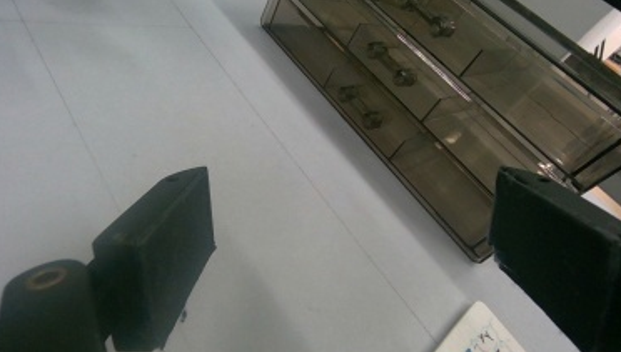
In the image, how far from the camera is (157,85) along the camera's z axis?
196 millimetres

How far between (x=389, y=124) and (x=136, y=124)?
0.467ft

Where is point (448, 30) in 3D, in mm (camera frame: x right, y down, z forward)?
(73, -77, 187)

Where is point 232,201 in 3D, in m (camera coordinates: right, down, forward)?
(-0.036, 0.012, 0.169)

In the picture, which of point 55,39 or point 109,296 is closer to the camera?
point 109,296

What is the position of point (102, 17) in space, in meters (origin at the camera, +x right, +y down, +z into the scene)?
(-0.121, -0.093, 0.210)

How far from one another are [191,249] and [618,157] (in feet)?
0.566

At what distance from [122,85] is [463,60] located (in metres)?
0.176

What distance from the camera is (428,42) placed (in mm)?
196

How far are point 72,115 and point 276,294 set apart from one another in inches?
4.67

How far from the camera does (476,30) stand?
0.178 metres

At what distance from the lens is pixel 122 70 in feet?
0.628

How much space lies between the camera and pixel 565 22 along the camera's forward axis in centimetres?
146.8

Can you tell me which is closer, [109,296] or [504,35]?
[109,296]

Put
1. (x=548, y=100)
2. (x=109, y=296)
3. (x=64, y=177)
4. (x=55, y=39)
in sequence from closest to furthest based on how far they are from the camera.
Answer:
(x=109, y=296) → (x=64, y=177) → (x=548, y=100) → (x=55, y=39)

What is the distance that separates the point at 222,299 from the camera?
0.139 metres

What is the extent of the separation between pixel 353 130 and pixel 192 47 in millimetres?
117

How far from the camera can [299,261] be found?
163mm

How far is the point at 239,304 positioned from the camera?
140mm

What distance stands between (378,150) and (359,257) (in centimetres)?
8.3

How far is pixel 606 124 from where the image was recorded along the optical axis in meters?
0.152

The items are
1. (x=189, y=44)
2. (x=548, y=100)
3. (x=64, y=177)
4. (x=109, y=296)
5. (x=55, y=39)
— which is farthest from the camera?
(x=189, y=44)

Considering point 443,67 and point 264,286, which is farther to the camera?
point 443,67
